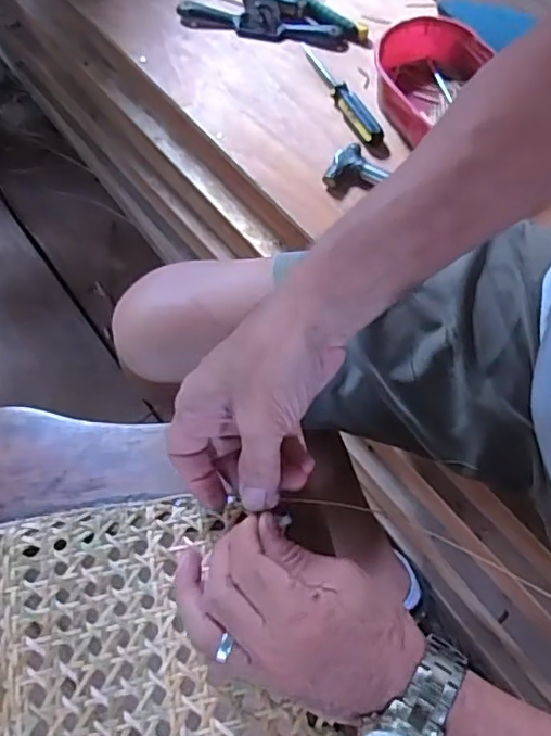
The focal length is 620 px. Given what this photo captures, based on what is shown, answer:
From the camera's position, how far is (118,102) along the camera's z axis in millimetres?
794

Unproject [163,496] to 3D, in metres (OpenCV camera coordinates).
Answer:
(-0.077, 0.089, 0.434)

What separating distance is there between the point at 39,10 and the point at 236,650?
34.74 inches

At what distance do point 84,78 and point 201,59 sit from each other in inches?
7.64

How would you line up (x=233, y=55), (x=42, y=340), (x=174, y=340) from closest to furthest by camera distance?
(x=174, y=340)
(x=233, y=55)
(x=42, y=340)

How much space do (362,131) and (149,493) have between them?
0.45m

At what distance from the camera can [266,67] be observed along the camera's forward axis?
715 millimetres

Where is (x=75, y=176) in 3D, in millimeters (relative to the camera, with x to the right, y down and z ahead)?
(-339, -326, 1067)

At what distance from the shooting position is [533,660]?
0.65 m

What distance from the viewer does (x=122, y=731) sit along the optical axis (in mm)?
372

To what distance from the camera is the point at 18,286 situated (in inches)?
37.78

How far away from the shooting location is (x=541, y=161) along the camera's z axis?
332mm

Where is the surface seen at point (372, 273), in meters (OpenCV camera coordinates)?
(0.054, -0.053, 0.341)

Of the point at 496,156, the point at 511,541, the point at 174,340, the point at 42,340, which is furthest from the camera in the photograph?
the point at 42,340

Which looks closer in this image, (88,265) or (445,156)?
(445,156)

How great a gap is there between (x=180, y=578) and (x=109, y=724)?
95 mm

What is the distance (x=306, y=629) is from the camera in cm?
31.7

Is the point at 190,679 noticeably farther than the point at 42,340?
No

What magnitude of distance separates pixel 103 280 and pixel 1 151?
1.026 ft

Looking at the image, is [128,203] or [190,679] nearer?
[190,679]

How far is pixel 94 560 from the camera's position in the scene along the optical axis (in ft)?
1.35

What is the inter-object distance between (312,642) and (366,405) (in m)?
0.21

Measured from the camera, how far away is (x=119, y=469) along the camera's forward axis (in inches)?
17.49
